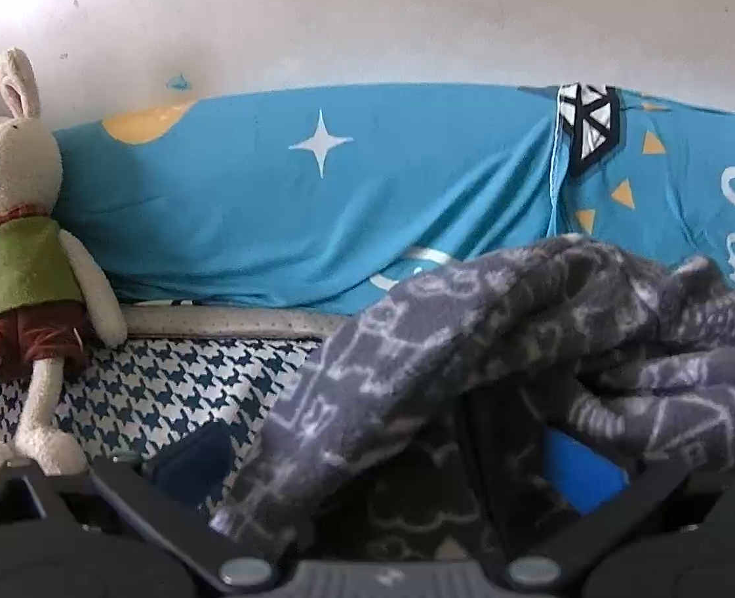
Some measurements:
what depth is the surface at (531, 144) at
33.1 cm
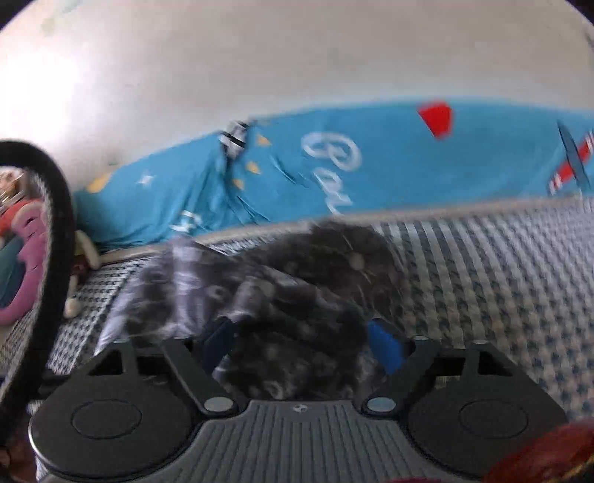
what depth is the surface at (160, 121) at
47.6 cm
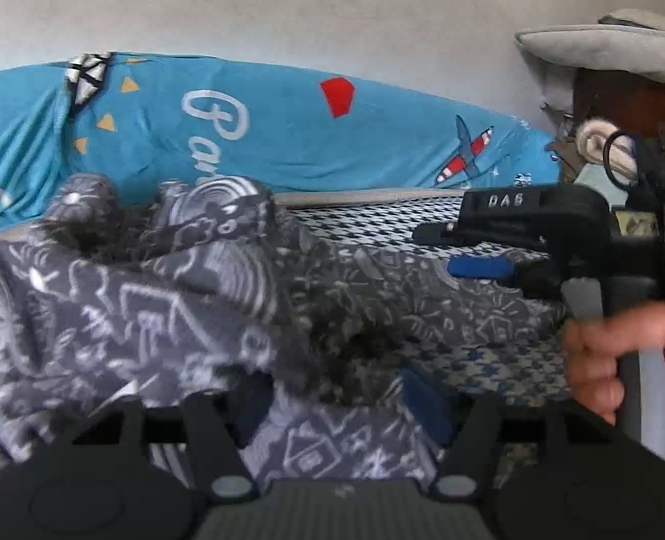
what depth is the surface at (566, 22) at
70.3 cm
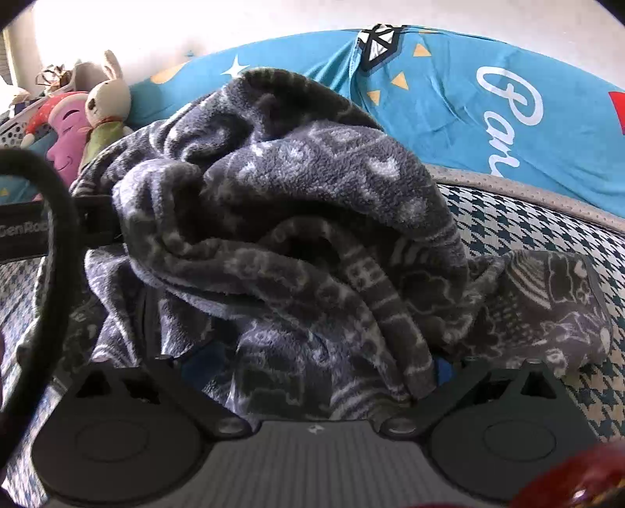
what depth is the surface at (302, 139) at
11.5 cm
